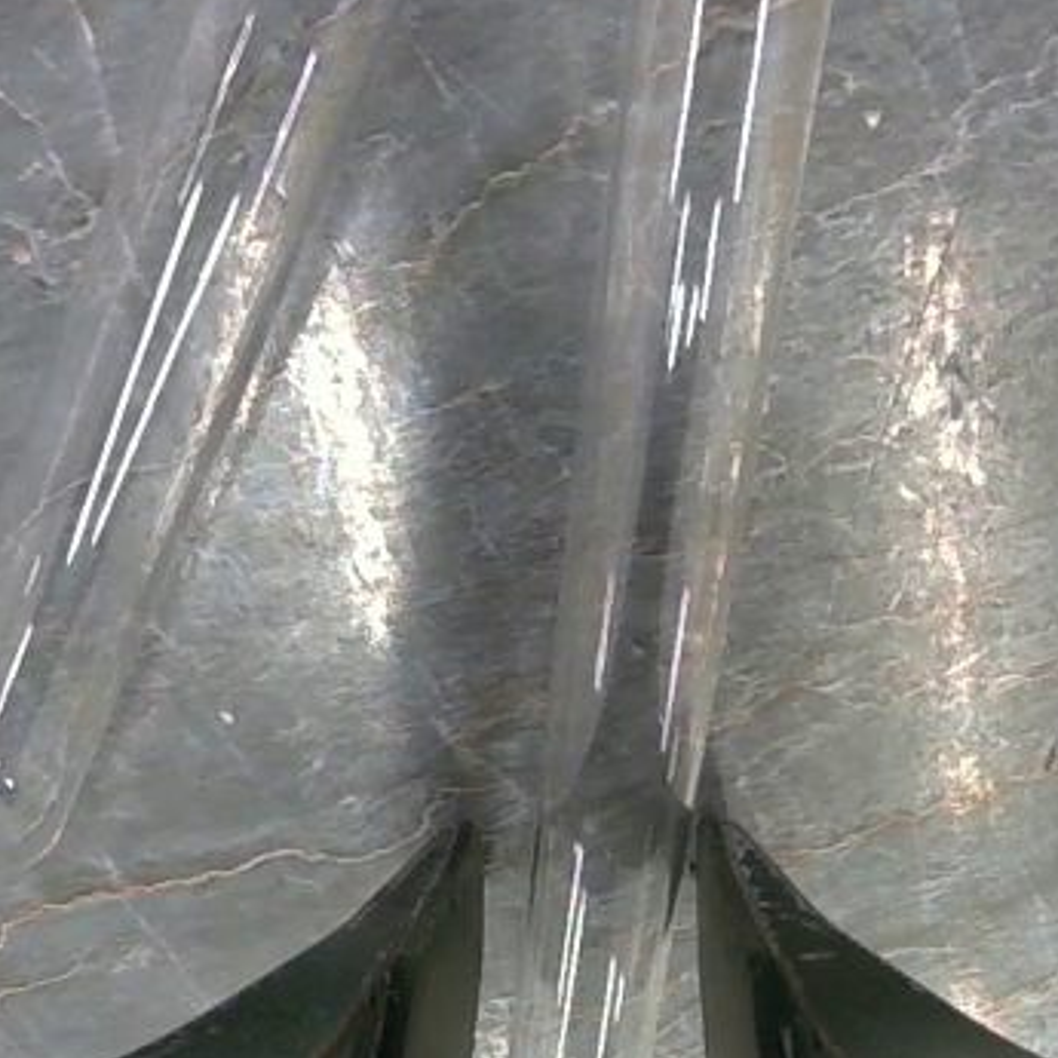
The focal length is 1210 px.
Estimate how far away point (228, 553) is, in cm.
13.6
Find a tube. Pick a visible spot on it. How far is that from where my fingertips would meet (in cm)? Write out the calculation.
Where the fingertips would meet: pixel (587, 857), depth ≈ 14.9 cm
Tube: pixel (722, 44), depth ≈ 11.6 cm
Forward = object depth - fingertip depth = 11.6 - 14.9 = -3.3 cm
Right of the fingertips ≈ 1.3 cm
Down from the fingertips ≈ -8.3 cm
Distance = sqrt(forward^2 + right^2 + down^2) = sqrt((-3.3)^2 + 1.3^2 + (-8.3)^2) = 9.0 cm
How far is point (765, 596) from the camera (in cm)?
13.8
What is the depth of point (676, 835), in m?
0.15
